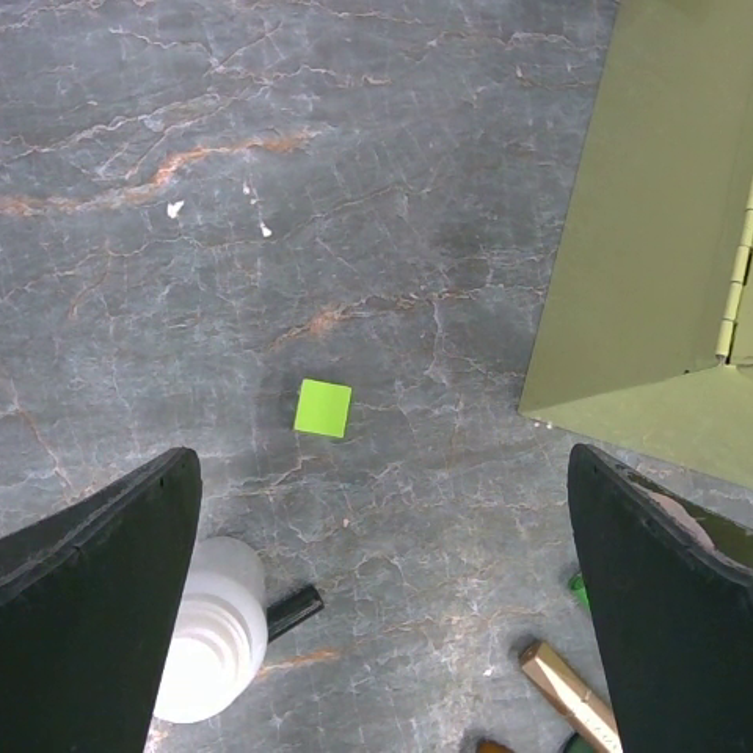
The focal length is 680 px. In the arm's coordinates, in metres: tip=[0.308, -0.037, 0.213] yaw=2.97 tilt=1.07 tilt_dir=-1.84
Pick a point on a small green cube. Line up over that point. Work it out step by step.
Small green cube: pixel (327, 399)
Going straight down, the gripper lands at: (320, 485)
Gap right in the picture ≈ 0.001 m
Gap up in the picture ≈ 0.041 m
Picture right, in the arm's axes = (cos(yaw), sin(yaw)) = (cos(2.97), sin(2.97)) = (-0.985, 0.171)
Picture up, in the arm's axes = (-sin(yaw), cos(yaw)) = (-0.171, -0.985)
Move = gap right × picture right + gap up × picture up = 0.001 × (-0.985, 0.171) + 0.041 × (-0.171, -0.985) = (-0.008, -0.040) m
New position = tip + move = (0.308, -0.037) + (-0.008, -0.040) = (0.300, -0.077) m
Length of the move = √((-0.008)² + (-0.040)²) = 0.041 m
Lined up to begin with (within 0.02 m)? 0.041 ≥ 0.02, so no
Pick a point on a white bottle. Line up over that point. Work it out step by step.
White bottle: pixel (220, 636)
Going straight down, the gripper lands at: (320, 485)
Gap right in the picture ≈ -0.038 m
Gap up in the picture ≈ -0.045 m
Picture right, in the arm's axes = (cos(yaw), sin(yaw)) = (cos(2.97), sin(2.97)) = (-0.985, 0.171)
Picture up, in the arm's axes = (-sin(yaw), cos(yaw)) = (-0.171, -0.985)
Move = gap right × picture right + gap up × picture up = -0.038 × (-0.985, 0.171) + (-0.045) × (-0.171, -0.985) = (0.045, 0.038) m
New position = tip + move = (0.308, -0.037) + (0.045, 0.038) = (0.353, 0.001) m
Length of the move = √(0.045² + 0.038²) = 0.059 m
Lined up to begin with (within 0.02 m)? 0.059 ≥ 0.02, so no
